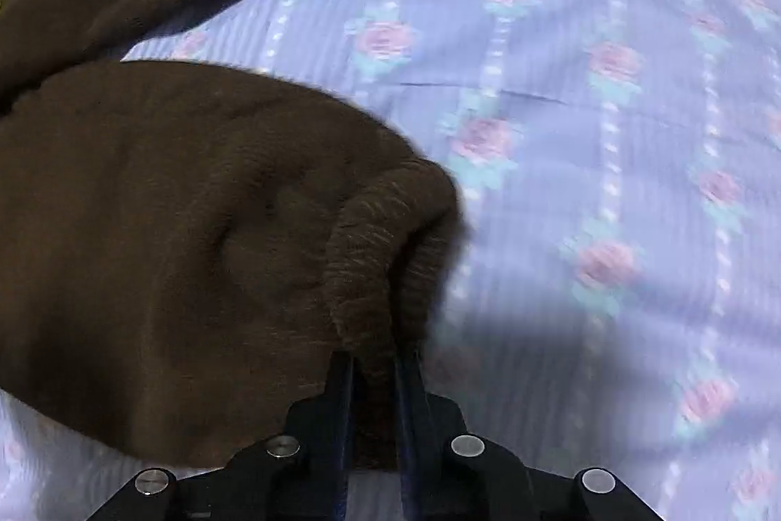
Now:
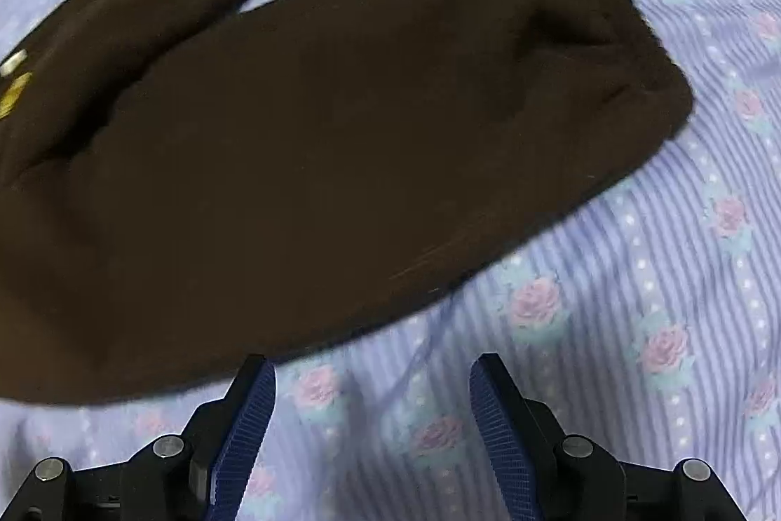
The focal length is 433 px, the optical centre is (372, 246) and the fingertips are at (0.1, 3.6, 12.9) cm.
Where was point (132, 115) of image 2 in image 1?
[15, 126]
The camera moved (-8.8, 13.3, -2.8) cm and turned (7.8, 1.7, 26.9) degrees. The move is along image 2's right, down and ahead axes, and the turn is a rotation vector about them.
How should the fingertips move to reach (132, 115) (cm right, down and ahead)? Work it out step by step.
In image 1: (15, 126)
Lens distortion: too large to triangulate
Estimated depth ≈ 20.5 cm
Right of the camera ≈ -13.3 cm
Down from the camera ≈ -7.3 cm
From the fingertips = (right, down, depth) - fingertips = (-13.3, -7.3, 20.5) - (0.1, 3.6, 12.9) = (-13.4, -10.9, 7.6) cm
Is that point where the fingertips would close? no
